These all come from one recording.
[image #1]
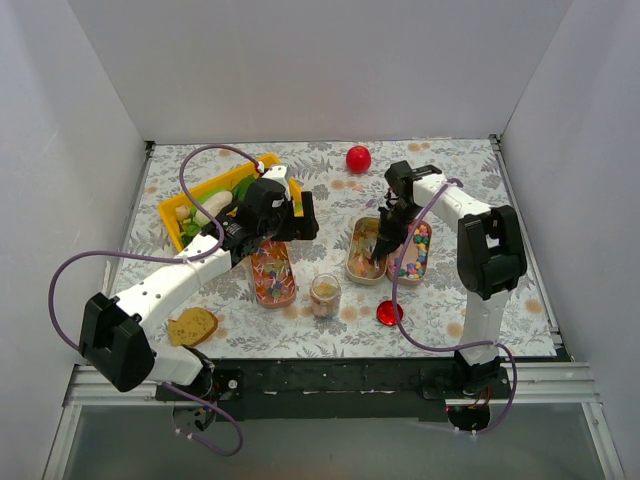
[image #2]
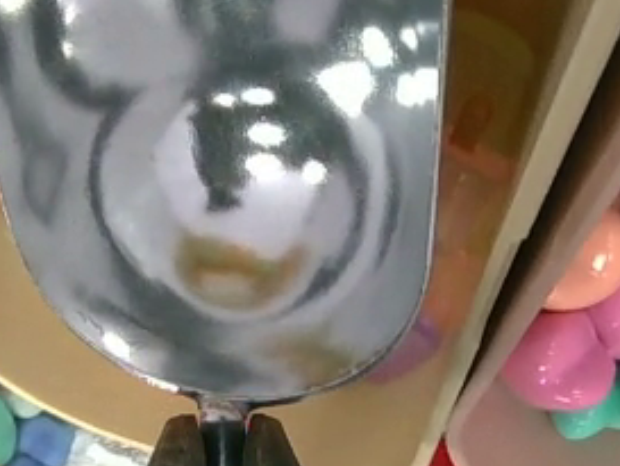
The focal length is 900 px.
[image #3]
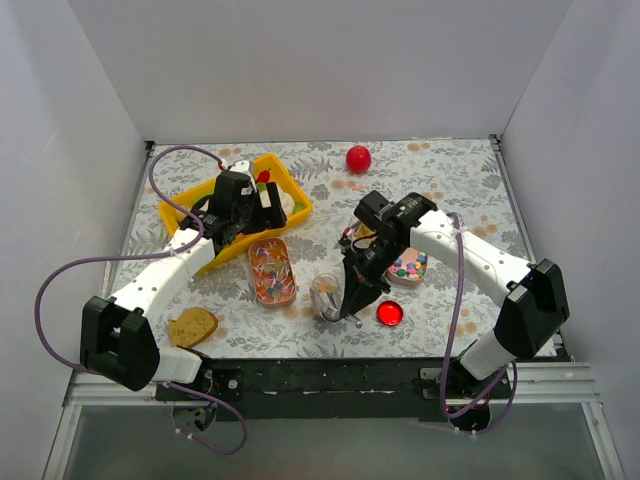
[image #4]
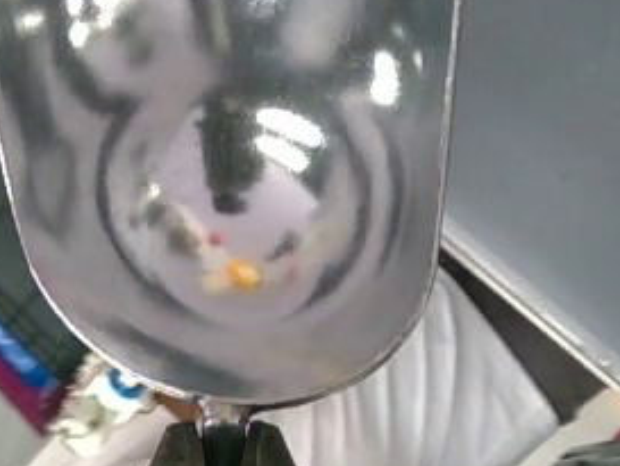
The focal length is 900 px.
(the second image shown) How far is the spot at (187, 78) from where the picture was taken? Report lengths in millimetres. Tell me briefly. Its depth is about 102 millimetres.
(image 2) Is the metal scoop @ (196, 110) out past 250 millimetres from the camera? No
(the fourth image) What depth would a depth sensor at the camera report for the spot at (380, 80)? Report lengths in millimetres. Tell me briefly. It's about 113 millimetres away.
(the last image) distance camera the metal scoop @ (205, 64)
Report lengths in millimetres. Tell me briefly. I'd estimate 111 millimetres.
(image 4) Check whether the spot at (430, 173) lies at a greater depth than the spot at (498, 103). No
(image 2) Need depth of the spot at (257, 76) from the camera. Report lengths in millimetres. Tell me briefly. The depth is 101 millimetres.
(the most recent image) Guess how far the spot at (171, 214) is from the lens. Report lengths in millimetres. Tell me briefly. Estimated at 117 millimetres.
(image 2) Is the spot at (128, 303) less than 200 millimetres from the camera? Yes
